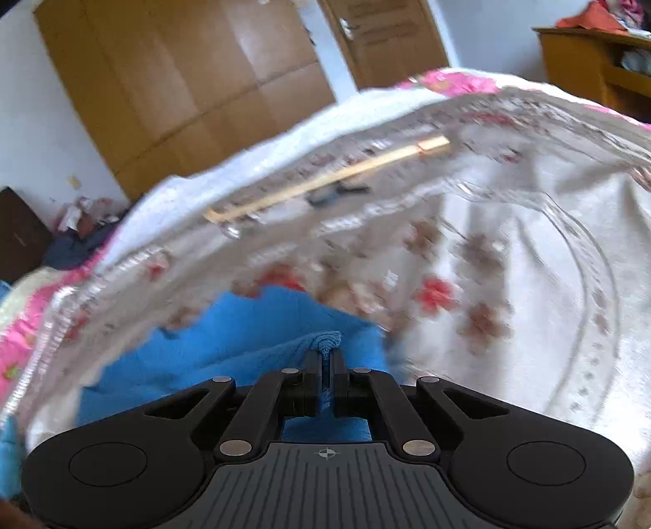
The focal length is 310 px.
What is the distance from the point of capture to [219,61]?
161.5cm

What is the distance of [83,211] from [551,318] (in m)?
1.82

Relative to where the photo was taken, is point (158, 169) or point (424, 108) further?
point (158, 169)

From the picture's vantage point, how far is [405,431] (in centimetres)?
5.9

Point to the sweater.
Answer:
(244, 348)

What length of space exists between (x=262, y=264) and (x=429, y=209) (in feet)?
0.69

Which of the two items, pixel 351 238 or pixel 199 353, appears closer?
pixel 199 353

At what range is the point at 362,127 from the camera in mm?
696

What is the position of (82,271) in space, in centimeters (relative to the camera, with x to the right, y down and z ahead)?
(-86.6, 1.2, 86.9)

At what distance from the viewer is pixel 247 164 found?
0.88m

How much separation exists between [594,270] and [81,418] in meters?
0.52

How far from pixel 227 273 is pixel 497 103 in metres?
0.63

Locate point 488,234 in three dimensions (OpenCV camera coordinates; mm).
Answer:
(139, -27, 241)

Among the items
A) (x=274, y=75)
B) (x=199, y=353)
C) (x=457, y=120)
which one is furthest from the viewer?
(x=274, y=75)

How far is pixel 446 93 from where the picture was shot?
710 mm

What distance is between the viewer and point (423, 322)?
0.21 metres

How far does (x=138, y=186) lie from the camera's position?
1.98 meters

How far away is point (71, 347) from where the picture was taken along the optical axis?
0.47 metres
